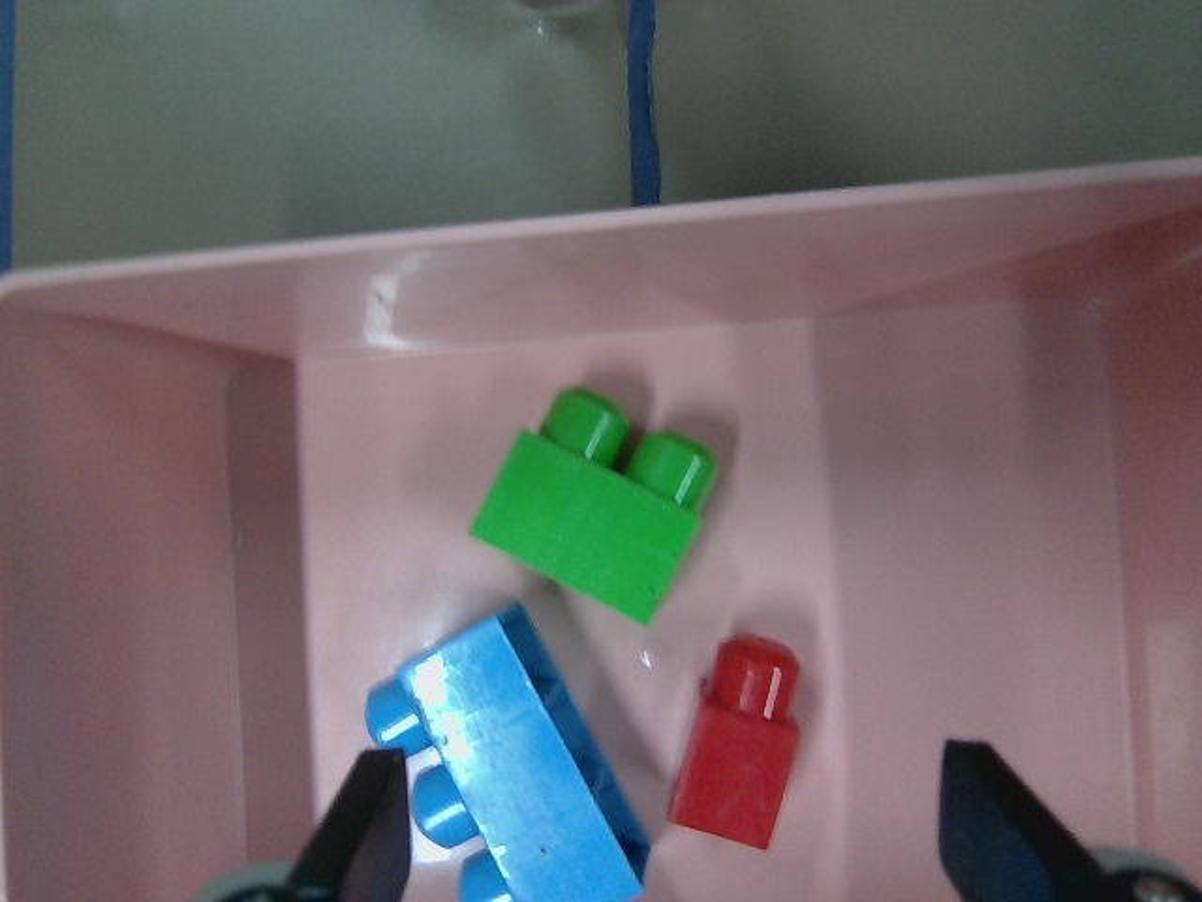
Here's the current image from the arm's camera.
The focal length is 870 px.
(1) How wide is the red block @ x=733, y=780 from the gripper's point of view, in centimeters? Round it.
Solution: approximately 3cm
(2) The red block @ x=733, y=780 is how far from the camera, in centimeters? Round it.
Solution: approximately 26cm
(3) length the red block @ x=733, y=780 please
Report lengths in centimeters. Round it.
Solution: approximately 6cm
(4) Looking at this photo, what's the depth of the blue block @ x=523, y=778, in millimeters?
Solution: approximately 266mm
